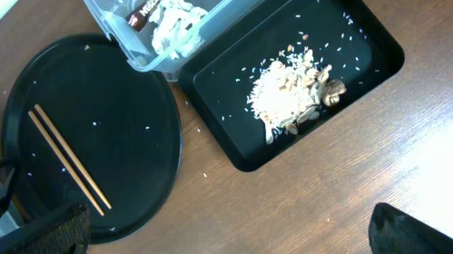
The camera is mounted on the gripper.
<question>The black tray at (308,8): lateral and vertical shift needed to align the TCP? Measure in inches. A rough figure will do.</question>
<answer>right by 5 inches and up by 1 inch</answer>
<question>How much more must the gripper move forward for its fingers to be level with the black tray at (308,8)? Measure in inches. A rough figure will do.</question>
<answer>15 inches</answer>
